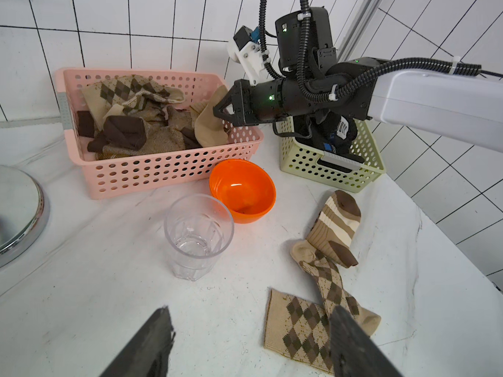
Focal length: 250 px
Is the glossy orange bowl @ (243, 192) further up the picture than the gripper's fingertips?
yes
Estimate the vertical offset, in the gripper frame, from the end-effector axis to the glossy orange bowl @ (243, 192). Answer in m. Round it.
down 0.13 m
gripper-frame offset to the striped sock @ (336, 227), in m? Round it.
right 0.18 m, down 0.20 m, forward 0.31 m
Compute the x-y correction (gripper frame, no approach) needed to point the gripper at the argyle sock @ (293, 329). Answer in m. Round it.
right 0.07 m, down 0.24 m
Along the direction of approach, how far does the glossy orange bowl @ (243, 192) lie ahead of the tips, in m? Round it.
0.32 m
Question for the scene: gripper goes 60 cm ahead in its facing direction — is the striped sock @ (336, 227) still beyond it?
no
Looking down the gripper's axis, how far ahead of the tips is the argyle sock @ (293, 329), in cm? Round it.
15 cm
